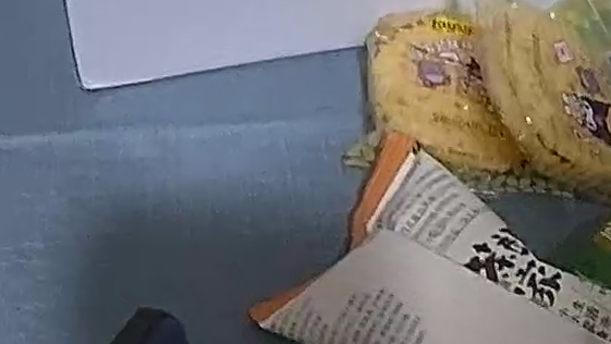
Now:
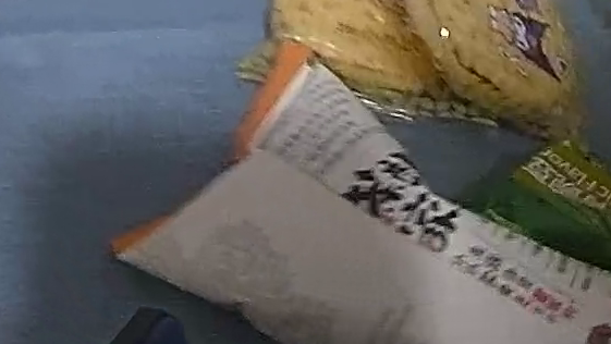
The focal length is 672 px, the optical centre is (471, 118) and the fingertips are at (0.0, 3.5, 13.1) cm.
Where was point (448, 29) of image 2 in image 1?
[530, 117]
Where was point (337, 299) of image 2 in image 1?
out of view
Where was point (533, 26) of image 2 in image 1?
[598, 107]
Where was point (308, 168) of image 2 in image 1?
[430, 244]
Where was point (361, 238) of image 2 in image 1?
[482, 300]
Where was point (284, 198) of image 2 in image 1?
[412, 270]
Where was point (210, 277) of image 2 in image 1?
[348, 338]
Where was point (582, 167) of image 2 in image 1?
out of view
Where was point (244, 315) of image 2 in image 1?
out of view
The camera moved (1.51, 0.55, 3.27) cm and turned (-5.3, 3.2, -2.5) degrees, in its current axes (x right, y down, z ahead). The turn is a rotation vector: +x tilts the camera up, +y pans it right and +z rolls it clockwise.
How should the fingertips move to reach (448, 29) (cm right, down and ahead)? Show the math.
In image 1: (530, 117)
Lens distortion: small
With the camera's turn undone = (530, 117) rotated by (5.3, -3.2, 2.5) degrees = (494, 57)
Disparity in x = 494 - 448 = 46 px
Pixels from centre = 494 - 471 = 23 px
Depth = (focal length × move right - pixels from centre × move ahead) / disparity = (672 × 1.51 - 23 × 3.27) / 46 = (1014.72 - 75.21) / 46 = 939.51 / 46 = 20.4 cm
Right of the camera = (x - centre x) × depth / focal length = (448 - 471) × 20.4 / 672 = -0.7 cm
Down from the camera = (y - centre y) × depth / focal length = (29 - 118) × 20.4 / 672 = -2.7 cm
From the fingertips = (right, down, depth) - fingertips = (-0.7, -2.7, 20.4) - (0.0, 3.5, 13.1) = (-0.7, -6.2, 7.3) cm
Is that point where the fingertips would close? no
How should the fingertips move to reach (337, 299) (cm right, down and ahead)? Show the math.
In image 1: out of view, so can't triangulate
Depth by eye ≈ 14.1 cm
Right of the camera ≈ -2.9 cm
Down from the camera ≈ 4.0 cm
From the fingertips = (right, down, depth) - fingertips = (-2.9, 4.0, 14.1) - (0.0, 3.5, 13.1) = (-2.9, 0.5, 1.0) cm
Is that point where the fingertips would close? maybe
